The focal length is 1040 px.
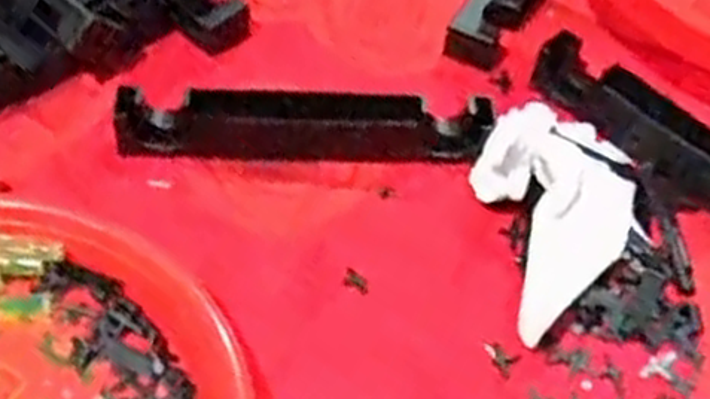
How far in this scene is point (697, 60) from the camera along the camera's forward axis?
0.589 metres

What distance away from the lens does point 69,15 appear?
57.7 centimetres

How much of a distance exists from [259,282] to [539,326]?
13.4 centimetres

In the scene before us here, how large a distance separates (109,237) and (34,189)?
0.070 m

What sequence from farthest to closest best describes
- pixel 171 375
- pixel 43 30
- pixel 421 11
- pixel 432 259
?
pixel 421 11, pixel 43 30, pixel 432 259, pixel 171 375

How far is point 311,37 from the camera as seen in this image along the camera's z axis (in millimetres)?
616

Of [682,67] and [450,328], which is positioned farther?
[682,67]

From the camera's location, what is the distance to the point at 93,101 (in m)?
0.569

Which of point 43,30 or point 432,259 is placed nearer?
point 432,259

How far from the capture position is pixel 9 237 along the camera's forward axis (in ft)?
1.590

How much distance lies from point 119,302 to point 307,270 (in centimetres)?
9.0

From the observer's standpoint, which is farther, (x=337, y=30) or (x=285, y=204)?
(x=337, y=30)

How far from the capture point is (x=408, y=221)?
1.741 ft

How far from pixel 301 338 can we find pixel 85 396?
101 millimetres

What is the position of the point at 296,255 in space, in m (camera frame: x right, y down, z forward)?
(-0.028, 0.027, 0.507)

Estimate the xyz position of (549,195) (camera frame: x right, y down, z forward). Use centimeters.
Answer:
(9.5, -0.2, 51.1)

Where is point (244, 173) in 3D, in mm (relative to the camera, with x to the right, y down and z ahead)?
(-58, -14, 544)

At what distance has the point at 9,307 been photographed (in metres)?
0.481

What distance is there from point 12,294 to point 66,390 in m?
0.062

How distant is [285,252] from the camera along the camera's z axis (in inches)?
19.97

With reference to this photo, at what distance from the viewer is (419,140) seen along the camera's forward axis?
55.7 centimetres

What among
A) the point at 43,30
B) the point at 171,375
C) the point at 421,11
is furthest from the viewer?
the point at 421,11

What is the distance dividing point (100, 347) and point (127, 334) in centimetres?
1.4
